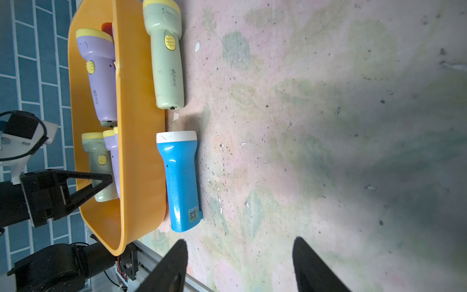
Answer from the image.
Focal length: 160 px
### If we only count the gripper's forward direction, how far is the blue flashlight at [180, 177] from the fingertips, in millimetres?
roughly 100 mm

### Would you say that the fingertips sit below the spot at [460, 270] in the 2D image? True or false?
false

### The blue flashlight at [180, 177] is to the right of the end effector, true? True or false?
false

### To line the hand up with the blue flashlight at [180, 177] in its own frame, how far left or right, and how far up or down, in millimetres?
67 mm to the left, 26 mm down

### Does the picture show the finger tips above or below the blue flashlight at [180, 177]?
below

